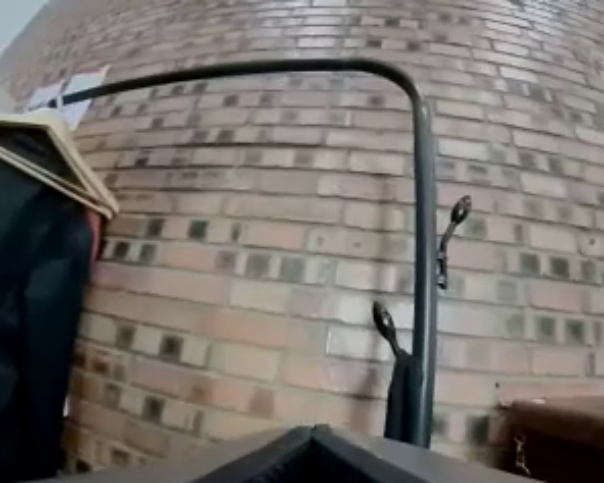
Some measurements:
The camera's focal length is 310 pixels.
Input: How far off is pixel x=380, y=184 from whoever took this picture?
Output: About 0.631 m.
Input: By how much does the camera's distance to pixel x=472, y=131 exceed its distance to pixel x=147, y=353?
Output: About 0.094 m.
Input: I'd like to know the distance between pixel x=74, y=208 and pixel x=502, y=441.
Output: About 0.991 m.
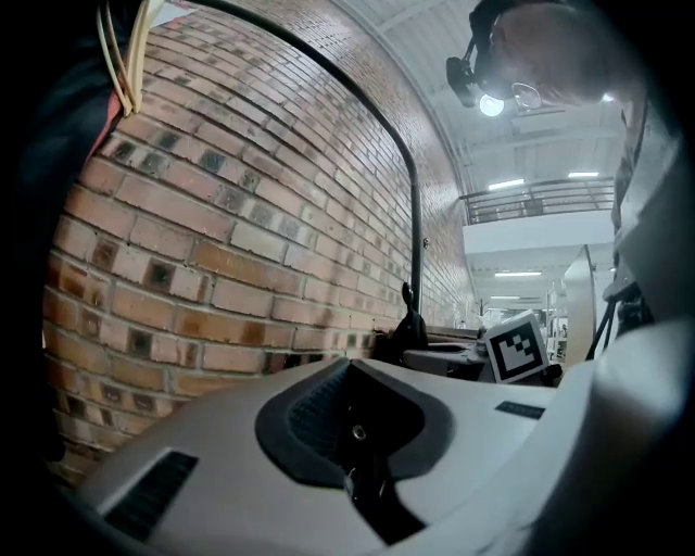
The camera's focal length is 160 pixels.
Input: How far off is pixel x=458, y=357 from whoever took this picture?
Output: About 0.188 m.
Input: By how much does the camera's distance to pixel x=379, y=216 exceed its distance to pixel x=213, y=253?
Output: About 0.400 m.
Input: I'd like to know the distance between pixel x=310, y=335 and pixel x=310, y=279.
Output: About 0.144 m.
